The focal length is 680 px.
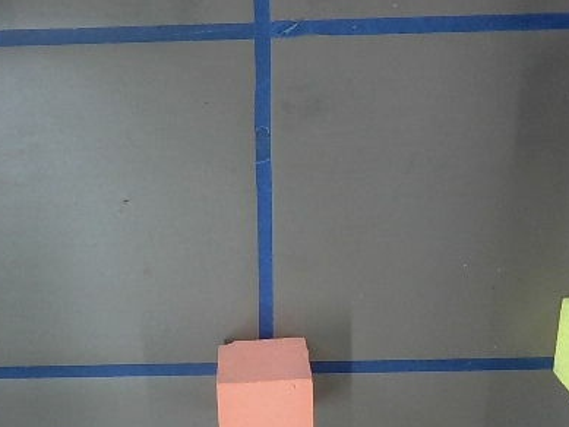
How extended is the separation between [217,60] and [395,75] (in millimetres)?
114

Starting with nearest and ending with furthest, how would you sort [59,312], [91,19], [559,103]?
[91,19] → [559,103] → [59,312]

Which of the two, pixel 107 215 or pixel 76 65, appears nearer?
pixel 76 65

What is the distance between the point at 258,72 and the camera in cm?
43.2

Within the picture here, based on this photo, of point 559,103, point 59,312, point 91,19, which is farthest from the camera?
point 59,312

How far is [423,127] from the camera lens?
0.449 m

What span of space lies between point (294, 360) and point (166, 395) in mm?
111

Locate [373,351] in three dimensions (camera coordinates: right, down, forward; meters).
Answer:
(0.064, 0.100, 0.498)

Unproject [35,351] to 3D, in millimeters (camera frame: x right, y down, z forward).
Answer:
(-181, 101, 486)

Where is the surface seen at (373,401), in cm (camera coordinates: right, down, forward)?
(6.6, 13.9, 51.0)

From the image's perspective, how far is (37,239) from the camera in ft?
1.508

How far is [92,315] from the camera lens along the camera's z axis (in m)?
0.479

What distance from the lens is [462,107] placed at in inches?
17.56

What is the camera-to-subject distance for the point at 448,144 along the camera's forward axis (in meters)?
0.453

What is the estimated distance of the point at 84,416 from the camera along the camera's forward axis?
0.504 metres

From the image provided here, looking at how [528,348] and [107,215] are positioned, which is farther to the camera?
[528,348]

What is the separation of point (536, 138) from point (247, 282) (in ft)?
0.703

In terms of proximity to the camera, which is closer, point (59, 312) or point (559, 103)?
point (559, 103)

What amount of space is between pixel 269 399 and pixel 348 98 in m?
0.200

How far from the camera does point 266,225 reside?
465mm

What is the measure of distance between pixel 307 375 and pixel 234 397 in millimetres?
49

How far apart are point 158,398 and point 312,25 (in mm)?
288

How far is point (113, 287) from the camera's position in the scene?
0.473m
